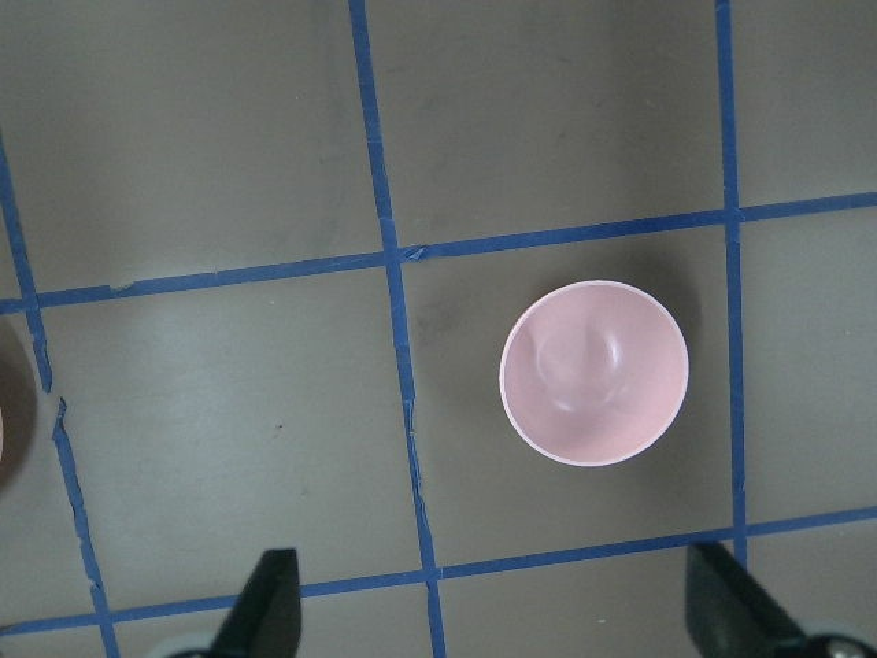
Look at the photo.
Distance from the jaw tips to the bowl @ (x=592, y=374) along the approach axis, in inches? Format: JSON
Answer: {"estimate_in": 11.4}
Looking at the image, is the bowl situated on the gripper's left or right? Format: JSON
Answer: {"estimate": "right"}
